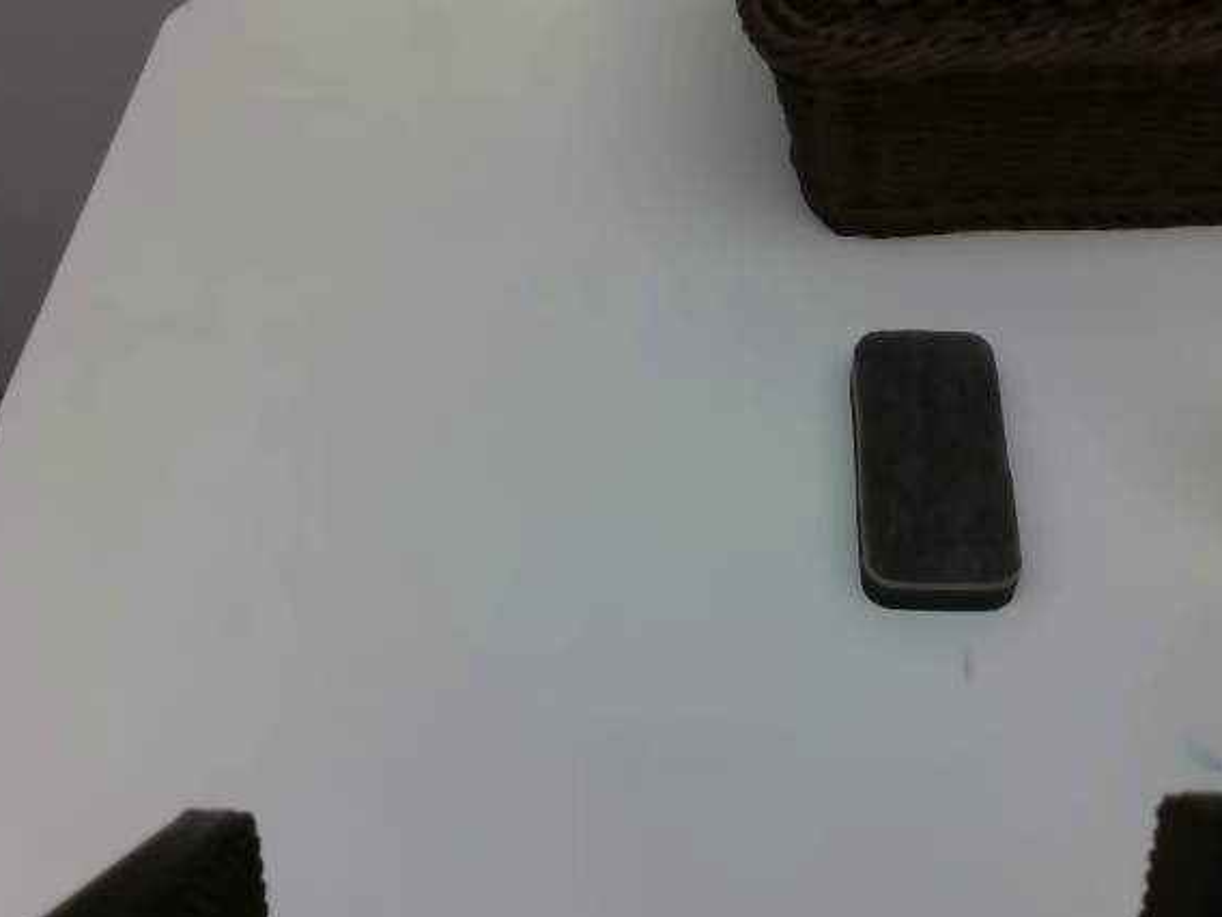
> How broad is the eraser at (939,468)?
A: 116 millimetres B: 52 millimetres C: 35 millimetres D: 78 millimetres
B
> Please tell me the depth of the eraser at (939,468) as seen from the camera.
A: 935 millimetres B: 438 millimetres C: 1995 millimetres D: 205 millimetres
B
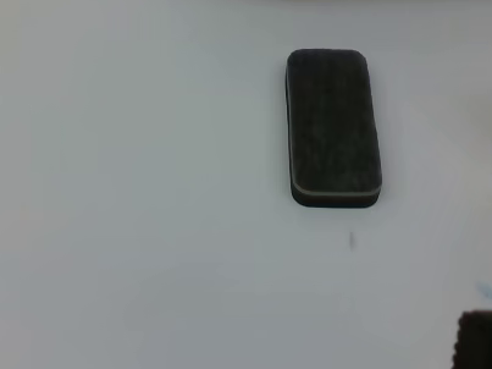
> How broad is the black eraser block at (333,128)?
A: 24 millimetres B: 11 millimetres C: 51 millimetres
C
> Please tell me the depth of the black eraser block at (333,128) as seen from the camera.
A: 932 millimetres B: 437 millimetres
B
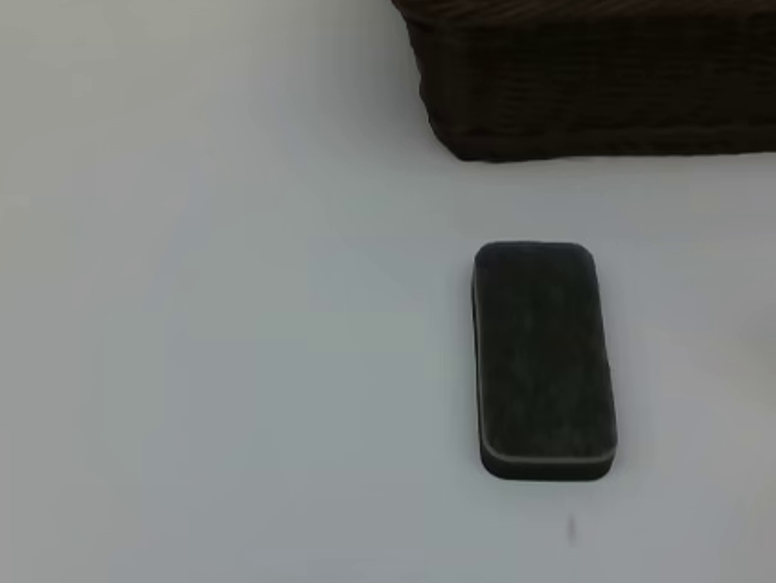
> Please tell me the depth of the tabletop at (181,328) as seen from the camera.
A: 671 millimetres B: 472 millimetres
B
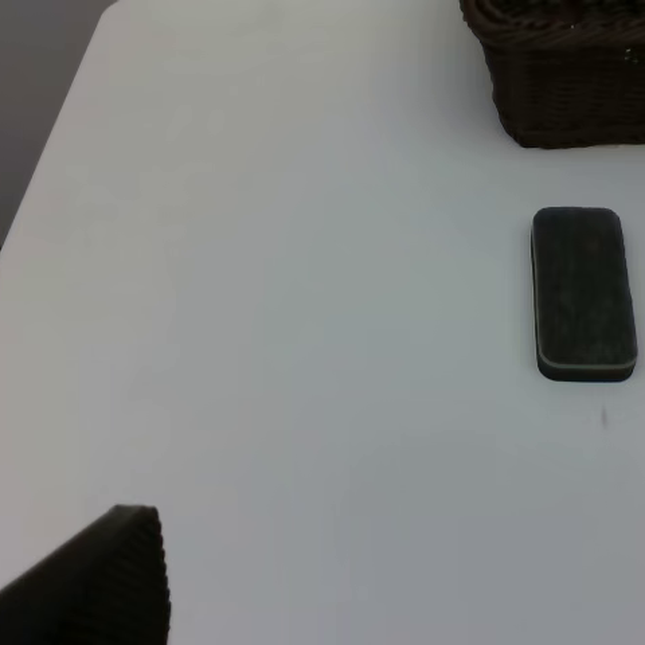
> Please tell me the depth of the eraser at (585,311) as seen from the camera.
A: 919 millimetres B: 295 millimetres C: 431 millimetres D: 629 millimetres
C
